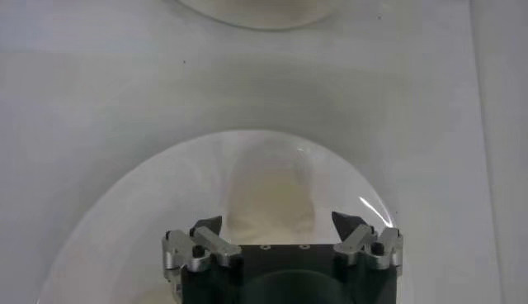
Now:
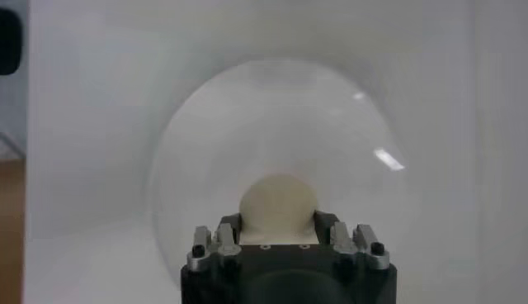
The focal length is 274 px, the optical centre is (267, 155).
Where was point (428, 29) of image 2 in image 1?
[423, 71]
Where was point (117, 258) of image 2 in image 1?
out of view
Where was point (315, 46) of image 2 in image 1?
[285, 103]
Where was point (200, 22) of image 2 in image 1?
[125, 83]
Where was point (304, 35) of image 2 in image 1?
[269, 89]
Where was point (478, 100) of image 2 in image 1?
[488, 152]
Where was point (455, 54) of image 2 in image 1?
[457, 98]
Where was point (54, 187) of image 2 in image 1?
out of view
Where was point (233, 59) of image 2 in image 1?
[173, 128]
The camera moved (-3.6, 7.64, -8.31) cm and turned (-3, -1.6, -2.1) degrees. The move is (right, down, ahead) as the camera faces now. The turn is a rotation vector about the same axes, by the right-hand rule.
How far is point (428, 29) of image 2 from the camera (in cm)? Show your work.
In image 1: (423, 71)
Lens distortion: small
Without the rotation = (423, 71) rotated by (3, 1.6, 2.1) degrees = (440, 60)
Disparity in y = 60 − 29 = 31 px
Pixels from centre = 60 − 155 = -95 px
Depth = (focal length × move down − pixels from centre × move ahead) / disparity = (274 × 7.64 − (-95) × (-8.31)) / 31 = (2093.36 − 789.45) / 31 = 1303.91 / 31 = 42.1 cm
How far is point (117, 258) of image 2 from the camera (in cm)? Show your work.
In image 1: out of view, so can't triangulate
Depth ≈ 29.0 cm
